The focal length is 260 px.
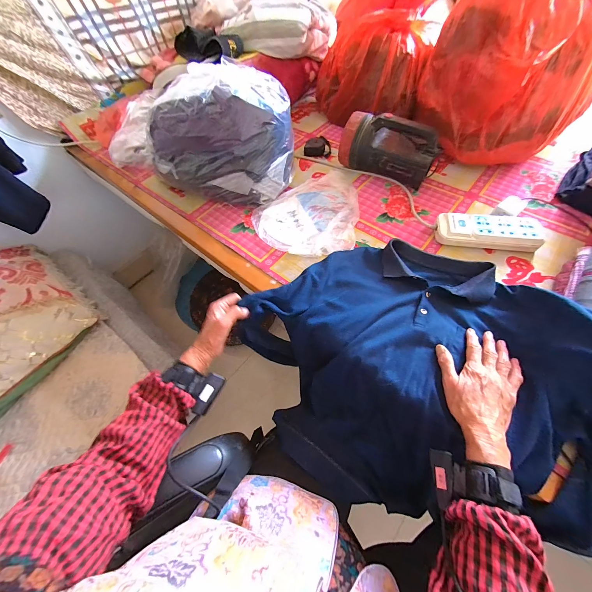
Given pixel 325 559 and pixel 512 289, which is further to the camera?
pixel 512 289

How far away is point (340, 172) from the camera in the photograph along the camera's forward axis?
72.0 cm

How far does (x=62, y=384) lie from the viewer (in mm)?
726

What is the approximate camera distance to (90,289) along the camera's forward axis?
92.4 centimetres

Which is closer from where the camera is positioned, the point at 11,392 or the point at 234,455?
the point at 234,455

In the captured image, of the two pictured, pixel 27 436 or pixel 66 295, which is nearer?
pixel 27 436

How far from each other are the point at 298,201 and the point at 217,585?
0.67 meters

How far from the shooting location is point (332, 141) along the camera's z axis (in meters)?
0.82

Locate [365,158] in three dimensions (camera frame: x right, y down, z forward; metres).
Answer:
(0.181, -0.356, 0.672)

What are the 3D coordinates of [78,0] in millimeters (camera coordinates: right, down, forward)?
(-663, -903, 791)

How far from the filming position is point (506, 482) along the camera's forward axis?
30.4cm

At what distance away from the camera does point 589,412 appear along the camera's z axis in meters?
0.35

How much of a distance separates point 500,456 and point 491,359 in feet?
0.47

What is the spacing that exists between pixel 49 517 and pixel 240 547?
0.18m

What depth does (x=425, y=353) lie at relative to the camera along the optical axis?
0.44 meters

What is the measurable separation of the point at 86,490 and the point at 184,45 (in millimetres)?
1219

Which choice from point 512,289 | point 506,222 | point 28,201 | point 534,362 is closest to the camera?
point 534,362

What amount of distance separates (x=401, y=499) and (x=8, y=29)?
5.025 ft

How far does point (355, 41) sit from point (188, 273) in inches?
43.80

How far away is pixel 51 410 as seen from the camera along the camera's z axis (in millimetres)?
698

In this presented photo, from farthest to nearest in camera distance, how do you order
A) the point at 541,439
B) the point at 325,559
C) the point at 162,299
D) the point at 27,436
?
1. the point at 162,299
2. the point at 27,436
3. the point at 541,439
4. the point at 325,559

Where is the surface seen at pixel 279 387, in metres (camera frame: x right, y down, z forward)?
(-0.074, 0.400, 1.132)

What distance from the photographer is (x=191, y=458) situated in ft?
1.42
